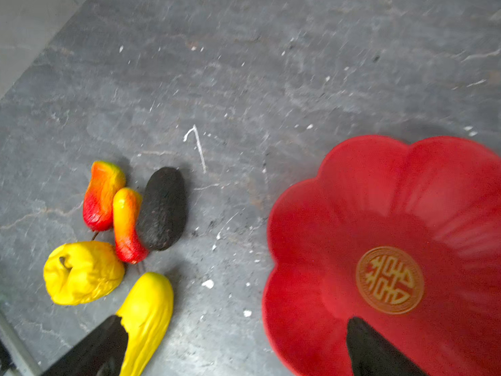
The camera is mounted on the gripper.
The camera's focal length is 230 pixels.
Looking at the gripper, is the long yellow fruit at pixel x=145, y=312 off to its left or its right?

Looks like left.

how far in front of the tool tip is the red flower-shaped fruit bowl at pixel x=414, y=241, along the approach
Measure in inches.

4.8 inches more.

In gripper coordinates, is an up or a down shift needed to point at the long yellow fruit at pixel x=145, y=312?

Go down.

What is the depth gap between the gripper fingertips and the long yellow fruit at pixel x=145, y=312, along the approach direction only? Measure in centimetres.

Still 8.9 centimetres.

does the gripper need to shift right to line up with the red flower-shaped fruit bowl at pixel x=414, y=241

Yes

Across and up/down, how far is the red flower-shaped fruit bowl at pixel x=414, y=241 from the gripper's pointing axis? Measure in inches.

Shift 7.0 inches right and 2.1 inches down.

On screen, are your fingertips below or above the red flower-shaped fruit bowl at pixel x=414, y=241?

The fingertips appear below the red flower-shaped fruit bowl at pixel x=414, y=241 in the photo.

